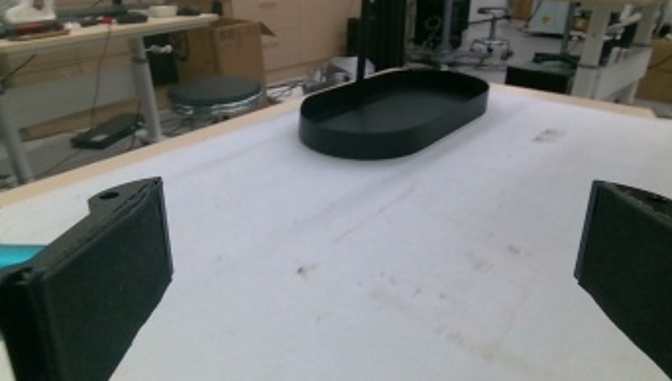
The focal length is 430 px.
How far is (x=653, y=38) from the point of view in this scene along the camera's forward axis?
2516 mm

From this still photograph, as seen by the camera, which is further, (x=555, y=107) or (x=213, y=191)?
(x=555, y=107)

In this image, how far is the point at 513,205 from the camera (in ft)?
1.161

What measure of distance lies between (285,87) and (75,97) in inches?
58.37

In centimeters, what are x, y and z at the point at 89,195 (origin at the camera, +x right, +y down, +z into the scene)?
(-21.7, 0.4, 37.0)

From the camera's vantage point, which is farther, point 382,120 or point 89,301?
point 382,120

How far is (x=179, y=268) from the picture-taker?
28.4 centimetres

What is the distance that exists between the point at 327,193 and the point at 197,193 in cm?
11.4

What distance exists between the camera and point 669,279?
0.236 feet

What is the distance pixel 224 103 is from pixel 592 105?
0.963m

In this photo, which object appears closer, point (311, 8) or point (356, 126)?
point (356, 126)

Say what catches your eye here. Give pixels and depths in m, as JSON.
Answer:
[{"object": "black oval tray", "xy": [374, 138], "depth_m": 0.417}]

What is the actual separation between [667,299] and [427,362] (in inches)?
6.37

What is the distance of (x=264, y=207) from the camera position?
1.158 feet

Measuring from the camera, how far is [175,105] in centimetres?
130.0

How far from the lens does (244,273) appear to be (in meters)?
0.279

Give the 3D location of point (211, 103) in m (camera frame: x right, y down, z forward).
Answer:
(-0.374, -0.262, 1.261)

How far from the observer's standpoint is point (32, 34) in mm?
1212
